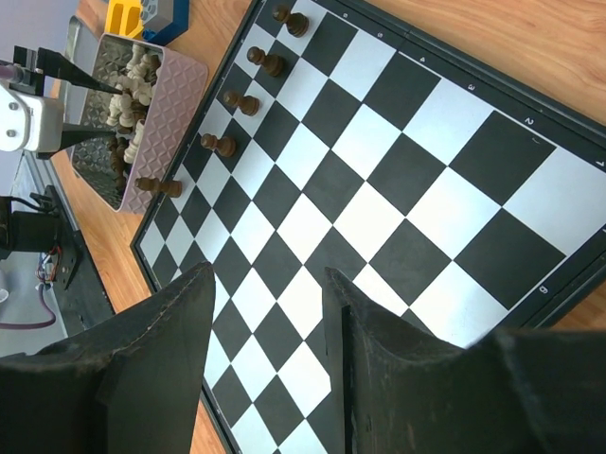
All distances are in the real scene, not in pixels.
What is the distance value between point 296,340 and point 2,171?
847 mm

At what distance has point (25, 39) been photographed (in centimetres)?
68.4

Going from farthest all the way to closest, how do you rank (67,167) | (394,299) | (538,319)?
(67,167) > (394,299) > (538,319)

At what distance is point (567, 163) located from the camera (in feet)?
0.608

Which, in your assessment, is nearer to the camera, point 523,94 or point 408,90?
point 523,94

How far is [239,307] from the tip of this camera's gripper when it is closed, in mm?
176

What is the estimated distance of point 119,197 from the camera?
45.9cm

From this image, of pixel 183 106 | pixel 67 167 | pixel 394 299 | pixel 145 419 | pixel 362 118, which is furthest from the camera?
pixel 67 167

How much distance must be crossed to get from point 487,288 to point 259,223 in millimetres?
165

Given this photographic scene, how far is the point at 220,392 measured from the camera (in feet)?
1.058

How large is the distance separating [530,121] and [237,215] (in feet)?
0.692

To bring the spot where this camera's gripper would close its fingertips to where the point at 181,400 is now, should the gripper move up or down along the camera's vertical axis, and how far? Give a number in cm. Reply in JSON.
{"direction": "down", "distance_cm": 2.7}

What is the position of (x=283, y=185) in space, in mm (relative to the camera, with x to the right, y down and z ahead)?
(-14, -30, 295)

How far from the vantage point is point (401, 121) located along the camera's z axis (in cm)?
23.9

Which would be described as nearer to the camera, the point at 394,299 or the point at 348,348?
the point at 348,348

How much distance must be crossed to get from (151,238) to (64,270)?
0.270 metres

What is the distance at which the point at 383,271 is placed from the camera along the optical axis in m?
0.238

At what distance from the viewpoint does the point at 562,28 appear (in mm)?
209

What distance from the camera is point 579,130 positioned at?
18.3 cm

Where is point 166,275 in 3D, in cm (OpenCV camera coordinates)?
(-13.2, 4.7, 38.6)

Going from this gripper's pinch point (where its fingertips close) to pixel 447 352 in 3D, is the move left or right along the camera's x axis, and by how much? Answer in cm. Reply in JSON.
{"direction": "right", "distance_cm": 3.8}

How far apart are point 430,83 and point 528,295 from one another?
123 mm

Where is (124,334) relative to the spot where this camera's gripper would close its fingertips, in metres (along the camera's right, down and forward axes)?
(-0.023, 0.005, -0.068)

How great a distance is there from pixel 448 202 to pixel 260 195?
0.143 metres

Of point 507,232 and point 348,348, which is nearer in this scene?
point 348,348

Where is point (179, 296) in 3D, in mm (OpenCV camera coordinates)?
(-33, 18, 106)

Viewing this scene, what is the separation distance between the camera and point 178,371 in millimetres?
98
